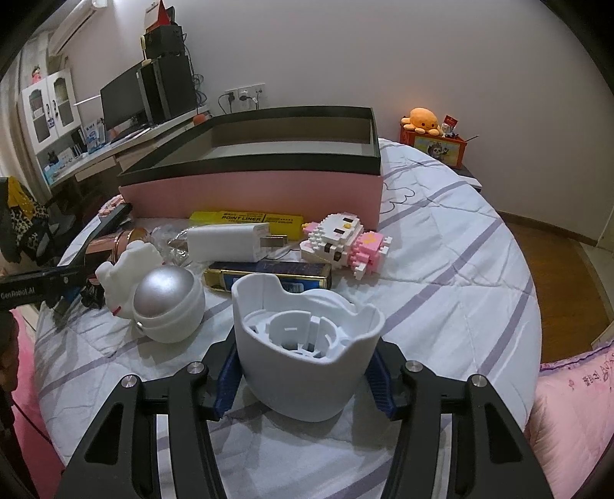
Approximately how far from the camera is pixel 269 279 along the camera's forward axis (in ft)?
0.29

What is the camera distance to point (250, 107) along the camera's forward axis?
1.08 m

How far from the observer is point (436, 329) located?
0.11 m

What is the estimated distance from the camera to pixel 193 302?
114mm

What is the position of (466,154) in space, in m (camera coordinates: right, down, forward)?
(0.964, -0.633, 1.035)

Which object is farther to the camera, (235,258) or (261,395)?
(235,258)

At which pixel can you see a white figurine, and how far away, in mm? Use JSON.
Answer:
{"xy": [127, 265], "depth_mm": 107}

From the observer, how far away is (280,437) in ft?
0.27

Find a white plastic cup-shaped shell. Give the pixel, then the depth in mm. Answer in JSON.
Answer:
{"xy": [307, 338], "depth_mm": 83}

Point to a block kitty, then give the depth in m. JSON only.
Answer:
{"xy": [342, 242], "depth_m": 0.137}

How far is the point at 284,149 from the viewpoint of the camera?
310 millimetres

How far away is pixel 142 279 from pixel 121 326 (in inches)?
1.94

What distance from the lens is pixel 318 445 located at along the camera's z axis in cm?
7.7

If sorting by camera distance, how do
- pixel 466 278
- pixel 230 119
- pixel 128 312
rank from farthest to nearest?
pixel 230 119 → pixel 466 278 → pixel 128 312

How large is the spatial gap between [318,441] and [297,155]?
16.2cm

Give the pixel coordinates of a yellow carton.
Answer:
(246, 219)

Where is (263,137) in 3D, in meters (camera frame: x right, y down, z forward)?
(-0.064, -0.206, 0.348)

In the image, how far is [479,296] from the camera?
11.8 centimetres

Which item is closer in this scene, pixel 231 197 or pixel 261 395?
pixel 261 395

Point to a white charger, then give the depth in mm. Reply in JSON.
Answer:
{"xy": [230, 242], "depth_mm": 136}

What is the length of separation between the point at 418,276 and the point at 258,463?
13.4cm

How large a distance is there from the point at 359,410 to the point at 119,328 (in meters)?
0.16

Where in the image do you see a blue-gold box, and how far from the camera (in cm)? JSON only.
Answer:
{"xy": [307, 276], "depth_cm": 12.9}
